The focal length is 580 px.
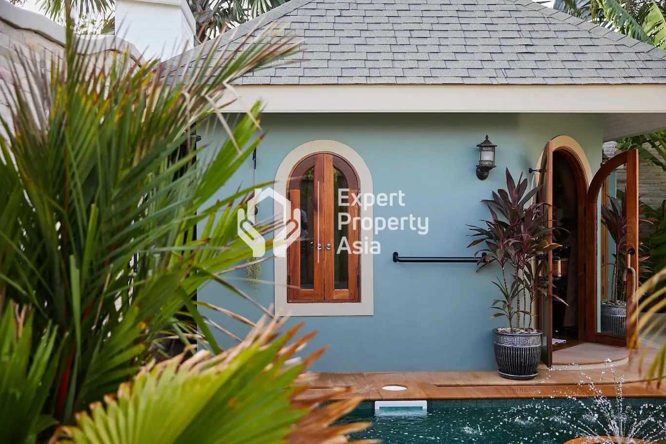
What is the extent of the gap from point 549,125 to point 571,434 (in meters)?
3.41

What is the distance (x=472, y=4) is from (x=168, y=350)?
6248 mm

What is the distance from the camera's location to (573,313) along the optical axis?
782 centimetres

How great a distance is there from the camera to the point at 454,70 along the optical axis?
5.93m

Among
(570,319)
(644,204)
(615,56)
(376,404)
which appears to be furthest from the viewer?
(644,204)

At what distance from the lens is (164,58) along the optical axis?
21.2 feet

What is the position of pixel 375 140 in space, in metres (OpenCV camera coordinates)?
(0.46, -0.88, 6.29)

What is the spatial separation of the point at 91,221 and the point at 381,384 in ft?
15.8

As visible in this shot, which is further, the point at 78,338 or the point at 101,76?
the point at 101,76

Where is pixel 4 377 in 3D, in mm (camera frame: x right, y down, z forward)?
(-661, 314, 1175)

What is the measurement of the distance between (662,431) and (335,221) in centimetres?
351

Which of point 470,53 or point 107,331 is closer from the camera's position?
point 107,331

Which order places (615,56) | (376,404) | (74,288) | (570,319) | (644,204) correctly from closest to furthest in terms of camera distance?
1. (74,288)
2. (376,404)
3. (615,56)
4. (570,319)
5. (644,204)

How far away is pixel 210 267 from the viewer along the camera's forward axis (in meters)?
1.51

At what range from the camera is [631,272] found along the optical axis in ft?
22.3

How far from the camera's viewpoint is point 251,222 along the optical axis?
6.06 metres

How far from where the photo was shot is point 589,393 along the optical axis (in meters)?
5.37

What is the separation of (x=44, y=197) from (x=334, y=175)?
503 cm

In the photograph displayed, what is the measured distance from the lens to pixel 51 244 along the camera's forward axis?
138cm

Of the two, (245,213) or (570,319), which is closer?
(245,213)

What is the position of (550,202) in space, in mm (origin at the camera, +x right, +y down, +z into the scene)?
(2243, -196, 6008)

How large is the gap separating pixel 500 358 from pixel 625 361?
169cm

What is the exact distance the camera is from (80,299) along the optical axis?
4.58 feet
